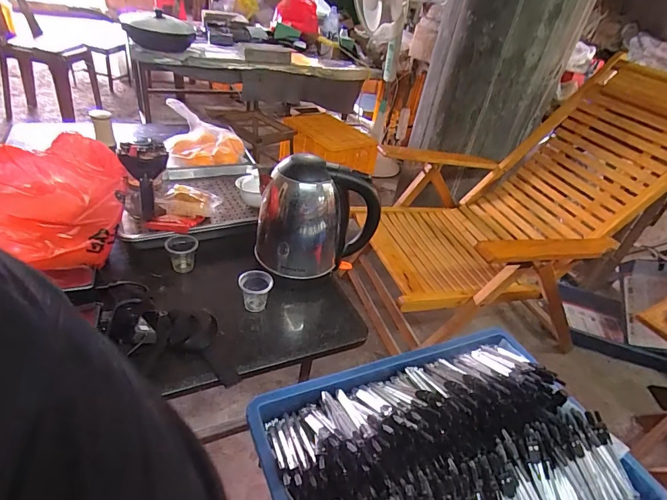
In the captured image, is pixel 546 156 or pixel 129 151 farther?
pixel 546 156

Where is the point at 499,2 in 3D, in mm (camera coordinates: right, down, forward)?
(469, -701, 1115)

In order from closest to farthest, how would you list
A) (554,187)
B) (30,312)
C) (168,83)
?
(30,312)
(554,187)
(168,83)

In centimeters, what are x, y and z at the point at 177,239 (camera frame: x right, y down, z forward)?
(-26.6, -1.8, 67.2)

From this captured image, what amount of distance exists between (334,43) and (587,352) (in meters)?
1.828

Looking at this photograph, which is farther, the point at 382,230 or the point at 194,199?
the point at 382,230

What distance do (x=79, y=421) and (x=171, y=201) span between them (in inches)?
24.93

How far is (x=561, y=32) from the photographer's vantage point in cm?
115.2

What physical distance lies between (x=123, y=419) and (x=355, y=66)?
209.6cm

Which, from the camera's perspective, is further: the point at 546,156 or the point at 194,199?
the point at 546,156

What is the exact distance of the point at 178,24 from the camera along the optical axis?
1601 mm

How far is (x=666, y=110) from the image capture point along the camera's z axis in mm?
1004

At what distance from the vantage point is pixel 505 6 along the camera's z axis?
1118 mm

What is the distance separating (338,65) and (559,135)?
1.173 m

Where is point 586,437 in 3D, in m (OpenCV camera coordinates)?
(0.310, 0.230, 0.482)

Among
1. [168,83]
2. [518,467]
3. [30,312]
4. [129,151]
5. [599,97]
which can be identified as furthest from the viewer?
[168,83]

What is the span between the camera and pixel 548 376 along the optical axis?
0.525 metres

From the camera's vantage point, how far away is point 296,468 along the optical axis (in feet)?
1.315

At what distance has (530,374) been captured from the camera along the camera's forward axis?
518 millimetres

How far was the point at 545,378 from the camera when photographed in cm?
52.0

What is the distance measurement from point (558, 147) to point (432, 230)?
1.543 feet

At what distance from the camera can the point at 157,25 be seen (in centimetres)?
149.7

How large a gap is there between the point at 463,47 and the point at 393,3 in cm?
51.3
